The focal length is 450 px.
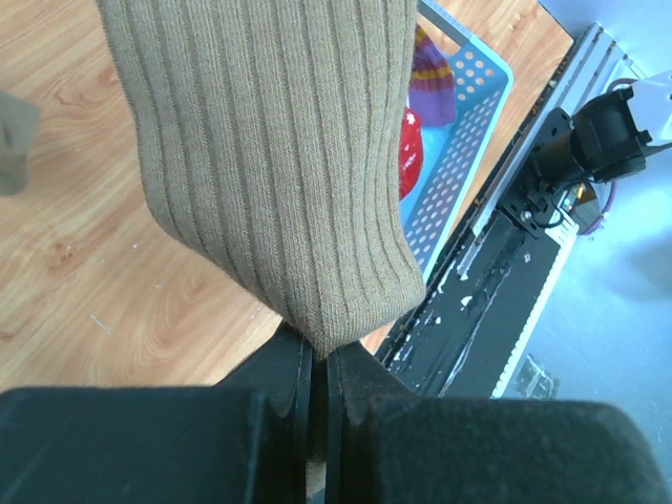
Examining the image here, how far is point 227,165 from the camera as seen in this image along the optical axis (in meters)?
0.086

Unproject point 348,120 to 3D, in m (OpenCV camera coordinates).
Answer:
(0.002, -0.025, 0.087)

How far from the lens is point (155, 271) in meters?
0.387

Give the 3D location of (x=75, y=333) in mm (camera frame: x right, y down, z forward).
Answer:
(-208, 65, 352)

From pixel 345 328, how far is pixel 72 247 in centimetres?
34.2

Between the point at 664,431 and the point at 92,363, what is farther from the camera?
the point at 664,431

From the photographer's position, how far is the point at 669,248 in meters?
0.672

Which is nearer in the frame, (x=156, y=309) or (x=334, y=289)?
(x=334, y=289)

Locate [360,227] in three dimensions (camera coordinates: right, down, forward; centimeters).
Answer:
(0.5, -0.5, 10.1)

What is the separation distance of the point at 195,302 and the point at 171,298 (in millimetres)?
21

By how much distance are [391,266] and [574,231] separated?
0.570 meters

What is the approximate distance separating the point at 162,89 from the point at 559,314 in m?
0.574

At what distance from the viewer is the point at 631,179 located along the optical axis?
2.209 feet

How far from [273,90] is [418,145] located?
39.3cm

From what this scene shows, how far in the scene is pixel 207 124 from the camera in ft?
0.272

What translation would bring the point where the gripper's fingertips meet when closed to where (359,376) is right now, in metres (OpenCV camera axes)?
(0.010, 0.004, -0.063)

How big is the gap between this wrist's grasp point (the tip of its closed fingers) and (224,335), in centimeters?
27.1

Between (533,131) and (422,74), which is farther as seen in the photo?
(533,131)

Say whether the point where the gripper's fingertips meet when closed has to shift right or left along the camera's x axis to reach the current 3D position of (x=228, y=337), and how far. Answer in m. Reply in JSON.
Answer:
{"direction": "left", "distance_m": 0.090}

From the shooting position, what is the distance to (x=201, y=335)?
1.279 feet

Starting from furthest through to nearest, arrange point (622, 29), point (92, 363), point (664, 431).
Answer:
1. point (622, 29)
2. point (664, 431)
3. point (92, 363)

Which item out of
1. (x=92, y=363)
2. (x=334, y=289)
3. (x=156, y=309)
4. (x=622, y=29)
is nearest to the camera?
(x=334, y=289)

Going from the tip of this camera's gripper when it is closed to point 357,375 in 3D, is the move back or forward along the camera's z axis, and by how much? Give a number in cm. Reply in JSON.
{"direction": "back", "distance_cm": 6.2}

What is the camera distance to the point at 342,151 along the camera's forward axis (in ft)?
0.291

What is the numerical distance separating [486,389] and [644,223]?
38.0 centimetres

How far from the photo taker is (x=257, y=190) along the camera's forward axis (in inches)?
3.44

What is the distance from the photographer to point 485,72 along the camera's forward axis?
1.651ft
